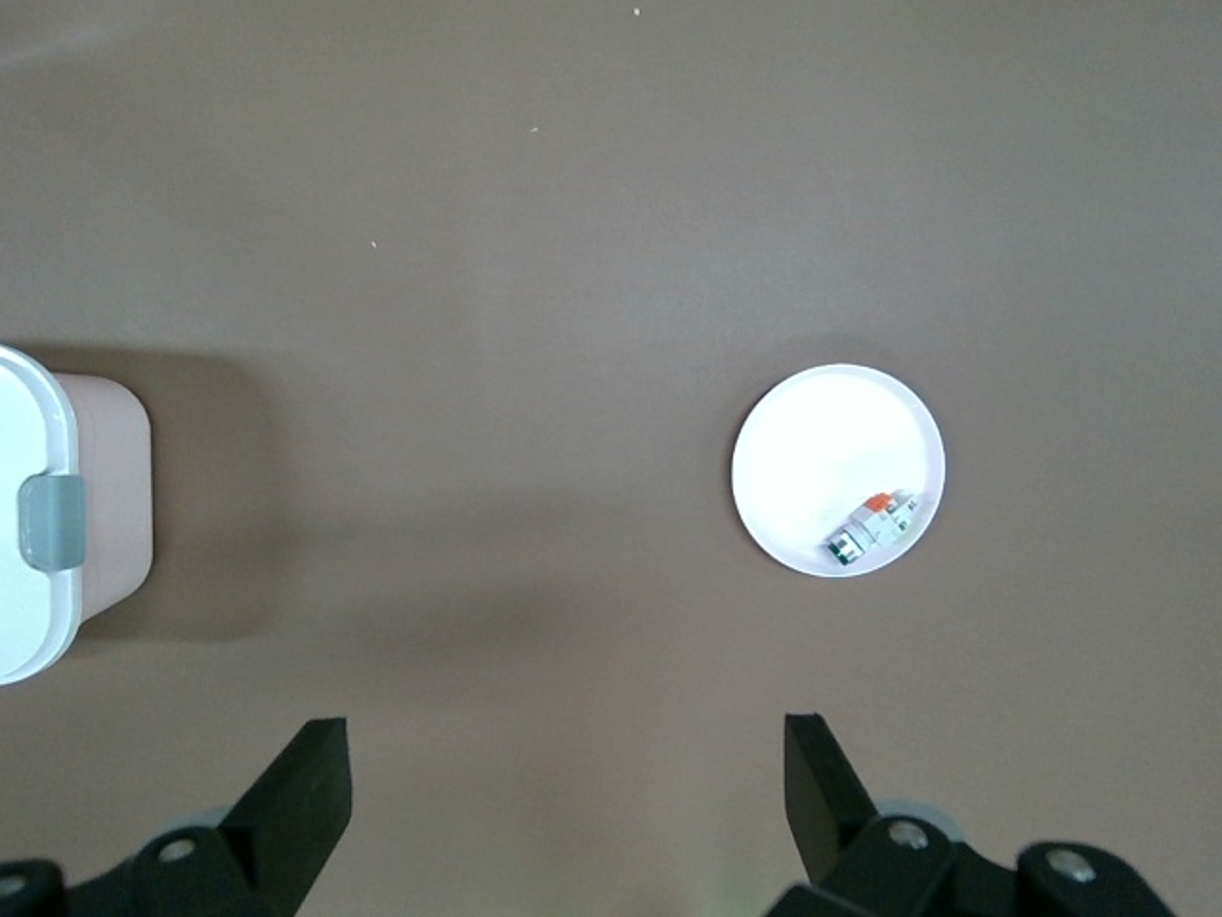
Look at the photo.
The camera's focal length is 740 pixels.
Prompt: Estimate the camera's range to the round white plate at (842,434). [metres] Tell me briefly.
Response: In camera coordinates, the round white plate at (842,434) has a depth of 0.644 metres.

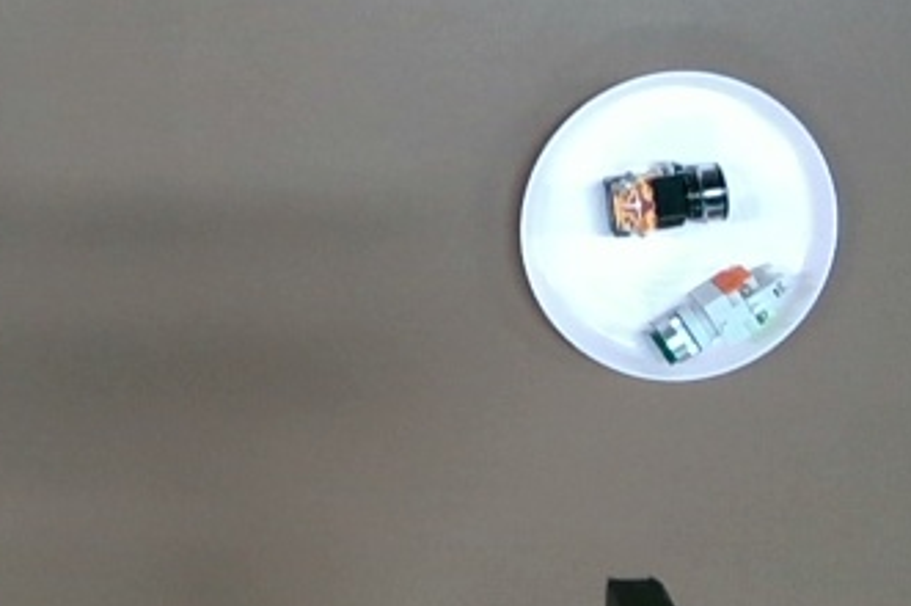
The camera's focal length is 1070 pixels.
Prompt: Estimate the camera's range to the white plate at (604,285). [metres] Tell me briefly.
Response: In camera coordinates, the white plate at (604,285) has a depth of 0.648 metres.

